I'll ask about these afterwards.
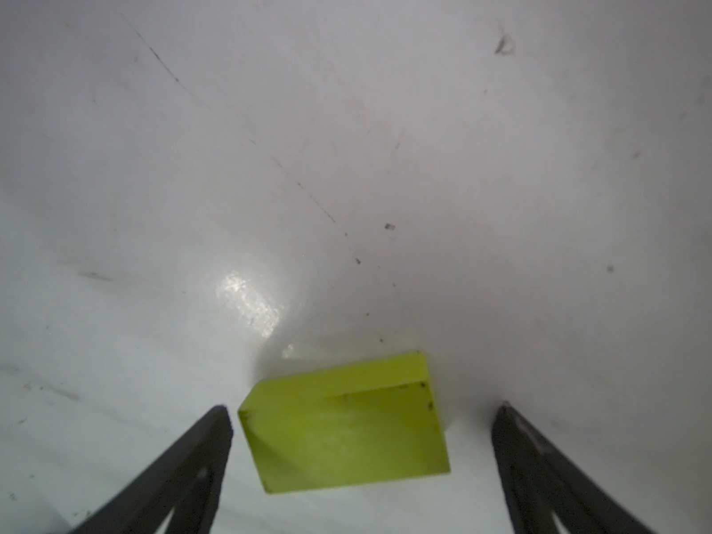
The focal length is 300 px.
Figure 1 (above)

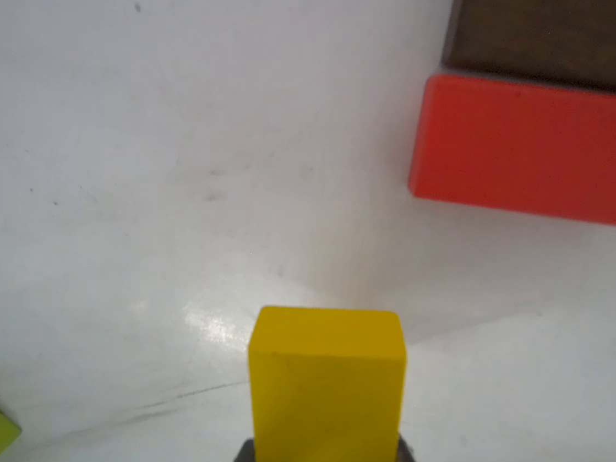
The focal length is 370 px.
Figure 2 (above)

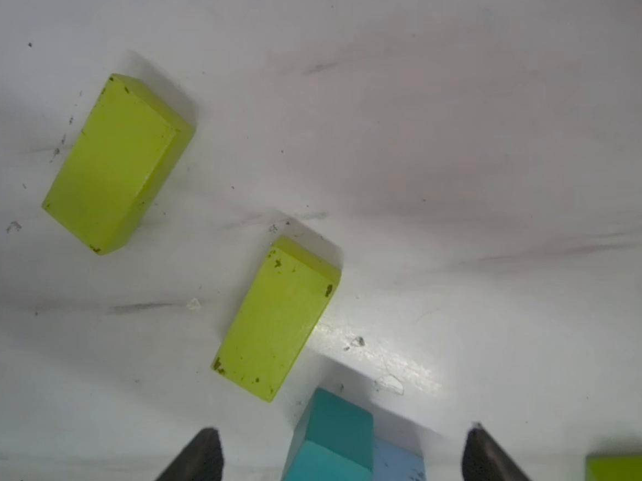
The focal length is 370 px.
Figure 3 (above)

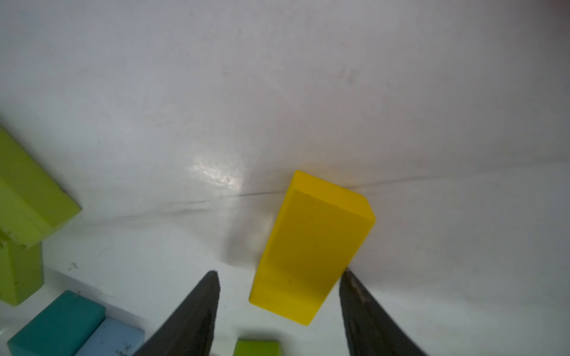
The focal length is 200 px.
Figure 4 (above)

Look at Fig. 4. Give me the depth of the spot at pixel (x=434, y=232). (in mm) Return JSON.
{"estimate_mm": 81}

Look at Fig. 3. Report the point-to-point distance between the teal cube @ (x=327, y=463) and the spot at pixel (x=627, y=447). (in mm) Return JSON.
{"estimate_mm": 133}

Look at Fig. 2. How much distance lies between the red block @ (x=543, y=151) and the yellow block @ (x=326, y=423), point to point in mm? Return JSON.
{"estimate_mm": 81}

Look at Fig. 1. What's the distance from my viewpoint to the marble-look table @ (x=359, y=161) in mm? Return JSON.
{"estimate_mm": 84}

